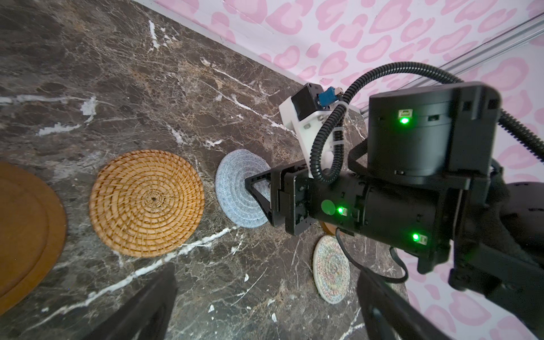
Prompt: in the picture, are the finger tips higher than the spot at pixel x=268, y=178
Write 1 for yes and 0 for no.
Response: 0

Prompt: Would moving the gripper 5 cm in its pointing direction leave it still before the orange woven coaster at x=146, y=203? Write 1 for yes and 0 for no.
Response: 1

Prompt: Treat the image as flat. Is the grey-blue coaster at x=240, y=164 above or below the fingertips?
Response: above

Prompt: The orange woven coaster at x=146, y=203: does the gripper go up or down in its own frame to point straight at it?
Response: down

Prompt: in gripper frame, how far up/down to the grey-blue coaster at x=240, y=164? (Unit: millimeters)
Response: 33 mm down

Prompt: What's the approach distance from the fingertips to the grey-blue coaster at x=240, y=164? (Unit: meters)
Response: around 0.19 m

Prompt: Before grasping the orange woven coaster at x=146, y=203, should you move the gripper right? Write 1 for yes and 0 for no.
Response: 0

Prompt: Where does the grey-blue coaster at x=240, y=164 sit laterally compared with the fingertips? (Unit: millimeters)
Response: 32 mm to the left

